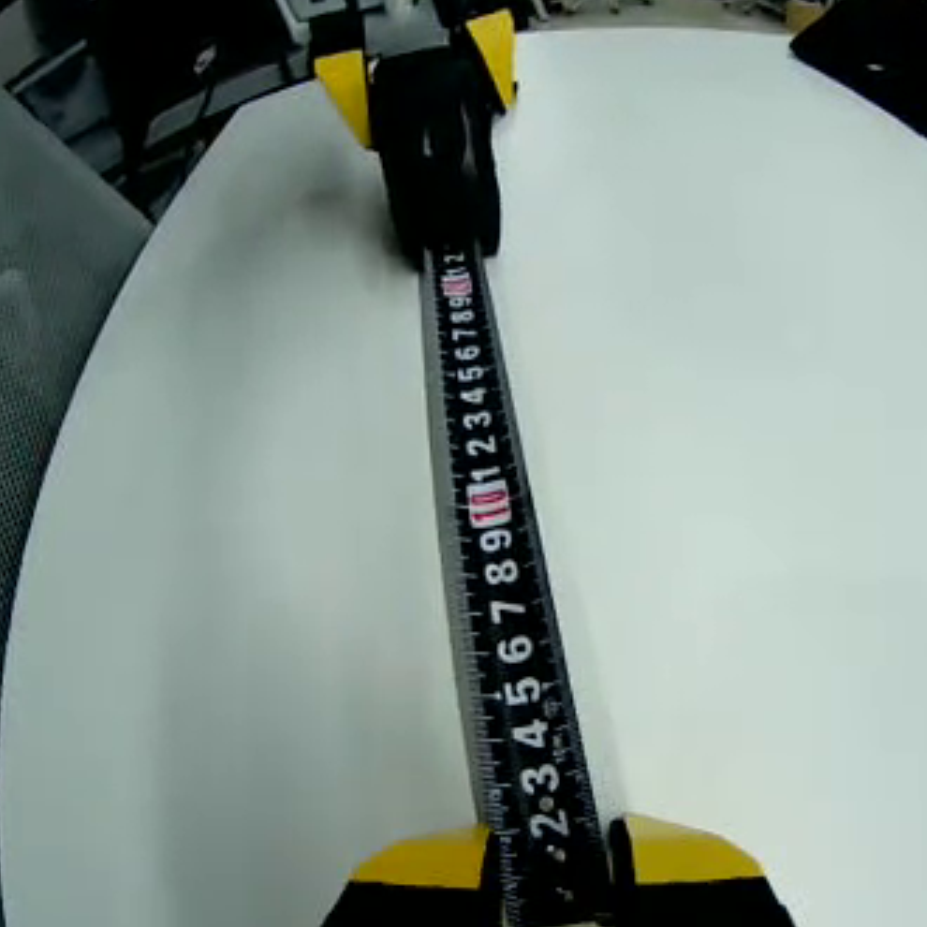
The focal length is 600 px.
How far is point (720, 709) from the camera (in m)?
0.14
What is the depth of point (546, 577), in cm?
14.9
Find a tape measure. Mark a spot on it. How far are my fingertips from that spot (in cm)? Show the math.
Where the fingertips would meet: at (558, 819), depth ≈ 12.5 cm
Tape measure: at (526, 757), depth ≈ 12.6 cm
Forward = object depth - fingertip depth = 12.6 - 12.5 = 0.1 cm
Right of the fingertips ≈ -0.7 cm
Down from the fingertips ≈ -1.5 cm
Total distance = √(forward² + right² + down²) = √(0.1² + (-0.7)² + (-1.5)²) = 1.7 cm
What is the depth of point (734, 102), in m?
0.32
